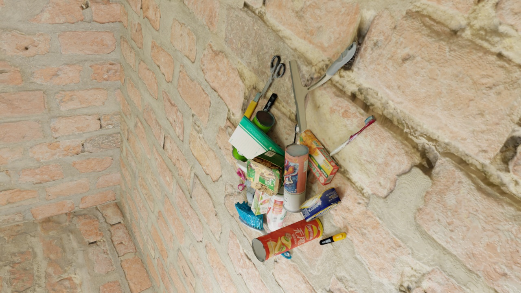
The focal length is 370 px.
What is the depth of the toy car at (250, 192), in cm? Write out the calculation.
Opposite edges: (247, 179), (249, 206)
Actual size across the view: about 10.4 cm
Apparent size = sqrt((249 - 247)^2 + (206 - 179)^2) = 27 px
Depth = focal length * actual size / apparent size = 370 * 10.4 / 27 = 142.5 cm
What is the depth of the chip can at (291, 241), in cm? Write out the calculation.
Opposite edges: (253, 252), (321, 223)
Actual size across the view: about 21.8 cm
Apparent size = sqrt((321 - 253)^2 + (252 - 223)^2) = 74 px
Depth = focal length * actual size / apparent size = 370 * 21.8 / 74 = 109.0 cm
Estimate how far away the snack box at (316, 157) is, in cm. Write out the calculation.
Opposite edges: (300, 134), (332, 178)
Actual size across the view: about 16.0 cm
Apparent size = sqrt((332 - 300)^2 + (178 - 134)^2) = 54 px
Depth = focal length * actual size / apparent size = 370 * 16.0 / 54 = 109.6 cm
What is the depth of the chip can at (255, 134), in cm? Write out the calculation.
Opposite edges: (258, 110), (258, 156)
Actual size across the view: about 16.1 cm
Apparent size = 156 - 110 = 46 px
Depth = focal length * actual size / apparent size = 370 * 16.1 / 46 = 129.5 cm
